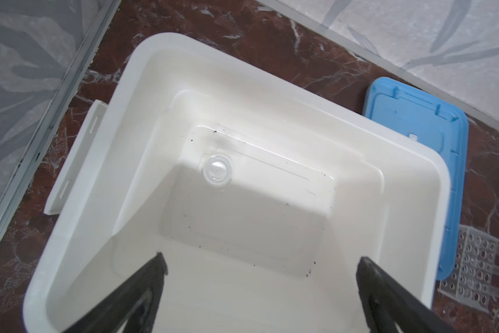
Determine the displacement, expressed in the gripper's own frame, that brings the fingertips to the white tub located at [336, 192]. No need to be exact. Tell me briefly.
It's 6 inches right, 5 inches down and 9 inches forward.
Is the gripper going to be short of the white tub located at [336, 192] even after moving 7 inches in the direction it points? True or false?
True
